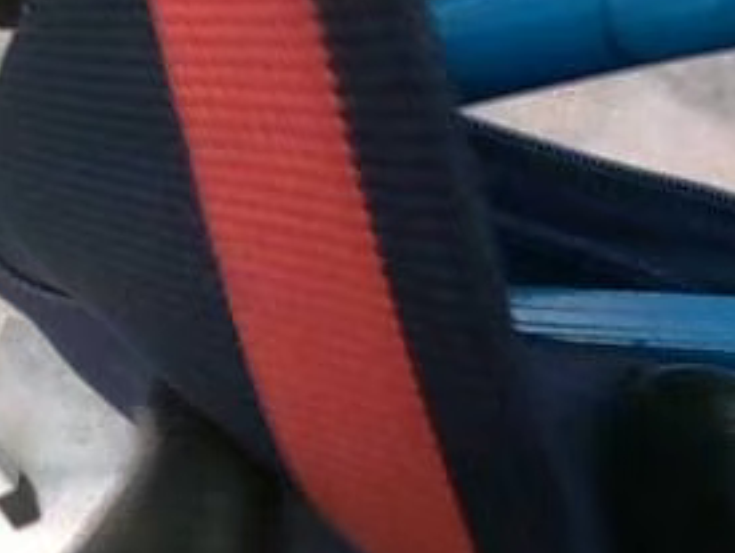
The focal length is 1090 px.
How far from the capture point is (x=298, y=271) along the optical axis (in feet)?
0.201

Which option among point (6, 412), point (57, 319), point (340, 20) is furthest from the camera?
point (6, 412)

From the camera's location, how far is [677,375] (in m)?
0.091

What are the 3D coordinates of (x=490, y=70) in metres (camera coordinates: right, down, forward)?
(0.012, -0.020, 0.106)

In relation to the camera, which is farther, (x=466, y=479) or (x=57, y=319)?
(x=57, y=319)

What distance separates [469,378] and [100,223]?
27 mm

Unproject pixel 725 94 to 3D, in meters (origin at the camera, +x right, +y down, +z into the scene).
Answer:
(0.305, -0.155, 0.930)

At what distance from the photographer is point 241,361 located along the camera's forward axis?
6.7cm

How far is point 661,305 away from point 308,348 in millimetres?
56

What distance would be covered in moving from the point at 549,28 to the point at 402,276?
0.179 ft

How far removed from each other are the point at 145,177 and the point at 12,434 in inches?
34.06

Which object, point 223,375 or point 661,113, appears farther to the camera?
point 661,113

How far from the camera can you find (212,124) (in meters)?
0.061

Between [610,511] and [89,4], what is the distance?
0.055m

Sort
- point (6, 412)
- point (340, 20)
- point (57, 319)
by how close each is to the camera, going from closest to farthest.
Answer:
1. point (340, 20)
2. point (57, 319)
3. point (6, 412)

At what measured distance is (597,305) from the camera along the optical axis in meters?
0.108

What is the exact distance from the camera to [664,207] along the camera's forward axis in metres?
0.115

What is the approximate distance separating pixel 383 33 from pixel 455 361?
0.018 meters

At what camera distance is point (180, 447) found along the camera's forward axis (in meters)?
0.072

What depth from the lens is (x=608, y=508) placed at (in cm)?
8.8

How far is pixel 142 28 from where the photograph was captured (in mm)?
62

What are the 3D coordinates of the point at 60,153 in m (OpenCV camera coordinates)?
(-0.020, -0.008, 0.073)

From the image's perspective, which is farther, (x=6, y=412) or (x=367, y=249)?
(x=6, y=412)
